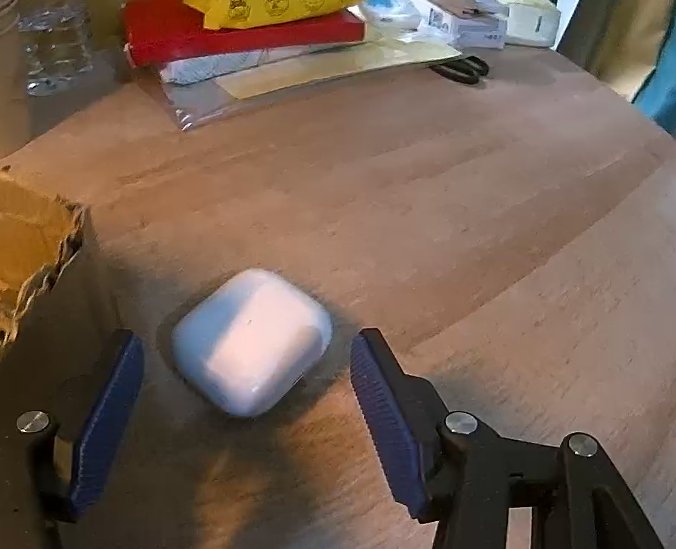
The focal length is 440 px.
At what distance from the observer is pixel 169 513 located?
0.121 meters

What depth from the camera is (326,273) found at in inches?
7.57

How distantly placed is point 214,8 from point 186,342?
0.227m

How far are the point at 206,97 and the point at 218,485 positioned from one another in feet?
0.781

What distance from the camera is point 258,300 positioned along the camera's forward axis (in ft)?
0.502

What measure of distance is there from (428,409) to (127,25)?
0.320 m

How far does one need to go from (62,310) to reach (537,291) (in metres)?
0.198

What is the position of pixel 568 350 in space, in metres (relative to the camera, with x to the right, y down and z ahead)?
(0.108, 0.037, 0.182)

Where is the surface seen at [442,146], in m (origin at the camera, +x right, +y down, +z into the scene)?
(0.067, -0.078, 0.263)

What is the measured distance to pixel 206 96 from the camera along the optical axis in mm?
267

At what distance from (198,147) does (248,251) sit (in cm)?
8.5

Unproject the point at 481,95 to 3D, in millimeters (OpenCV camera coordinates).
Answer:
(120, -136, 317)

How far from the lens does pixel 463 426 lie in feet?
0.276

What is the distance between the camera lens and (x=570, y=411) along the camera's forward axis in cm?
16.3

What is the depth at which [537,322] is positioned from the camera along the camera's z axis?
190 mm

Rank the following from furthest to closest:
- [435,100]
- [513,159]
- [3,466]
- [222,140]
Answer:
[435,100] → [513,159] → [222,140] → [3,466]

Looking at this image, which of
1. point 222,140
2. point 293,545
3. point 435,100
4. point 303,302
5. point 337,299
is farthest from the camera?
point 435,100

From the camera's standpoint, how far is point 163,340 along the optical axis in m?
0.160

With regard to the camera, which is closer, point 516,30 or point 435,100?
point 435,100

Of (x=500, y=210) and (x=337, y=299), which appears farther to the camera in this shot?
(x=500, y=210)

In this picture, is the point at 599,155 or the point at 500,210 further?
the point at 599,155

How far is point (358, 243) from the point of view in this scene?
0.674 feet

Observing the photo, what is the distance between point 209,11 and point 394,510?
0.309 meters
